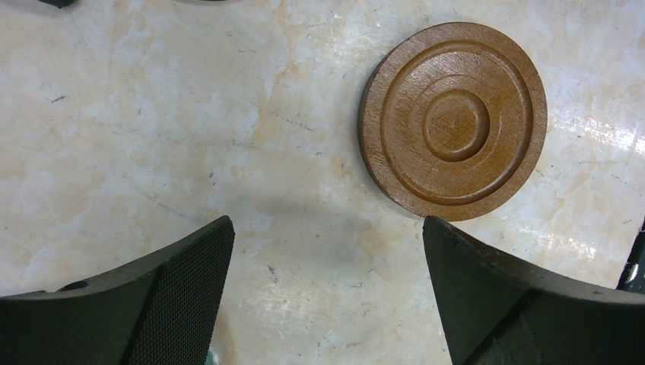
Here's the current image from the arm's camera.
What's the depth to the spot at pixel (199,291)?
It's 11.0 cm away.
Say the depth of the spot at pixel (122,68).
16.8 cm, roughly.
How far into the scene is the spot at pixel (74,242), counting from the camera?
That's 17.7 cm.
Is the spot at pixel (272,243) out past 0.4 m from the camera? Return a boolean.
false
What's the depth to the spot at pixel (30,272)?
The depth is 17.7 cm.
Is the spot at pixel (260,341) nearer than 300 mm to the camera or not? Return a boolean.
true
